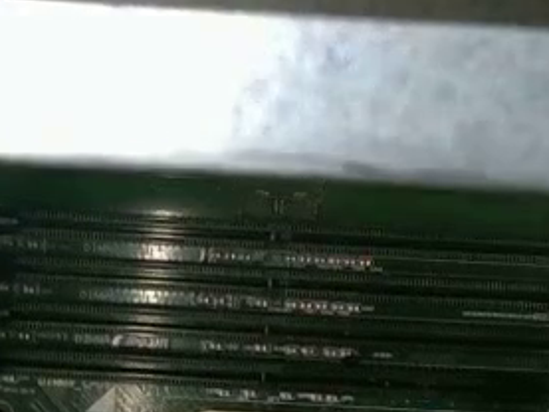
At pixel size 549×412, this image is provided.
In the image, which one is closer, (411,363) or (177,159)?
(177,159)

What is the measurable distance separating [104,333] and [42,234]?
0.086 ft

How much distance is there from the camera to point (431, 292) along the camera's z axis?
17.5 centimetres

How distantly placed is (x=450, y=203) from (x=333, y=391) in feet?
0.16

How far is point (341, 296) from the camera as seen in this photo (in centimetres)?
17.8

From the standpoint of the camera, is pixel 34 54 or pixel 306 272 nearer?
pixel 34 54

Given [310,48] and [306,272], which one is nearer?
[310,48]

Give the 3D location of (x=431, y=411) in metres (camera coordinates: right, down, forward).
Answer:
(0.035, 0.046, 0.175)

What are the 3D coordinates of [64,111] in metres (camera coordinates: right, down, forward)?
(-0.008, -0.004, 0.033)

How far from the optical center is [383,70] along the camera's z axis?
3.1cm

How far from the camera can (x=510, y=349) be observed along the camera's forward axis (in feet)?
0.57

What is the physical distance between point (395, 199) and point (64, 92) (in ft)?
0.49

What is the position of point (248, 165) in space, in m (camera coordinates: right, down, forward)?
(-0.001, -0.002, 0.032)

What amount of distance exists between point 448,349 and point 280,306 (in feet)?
0.13

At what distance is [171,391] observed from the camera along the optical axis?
0.601ft

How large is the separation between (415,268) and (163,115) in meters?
0.15

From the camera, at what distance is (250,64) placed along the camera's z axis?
0.03m

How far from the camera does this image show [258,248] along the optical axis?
18.0 centimetres

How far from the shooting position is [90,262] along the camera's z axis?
0.607 ft

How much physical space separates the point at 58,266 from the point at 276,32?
16.2 cm

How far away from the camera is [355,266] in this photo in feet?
0.58
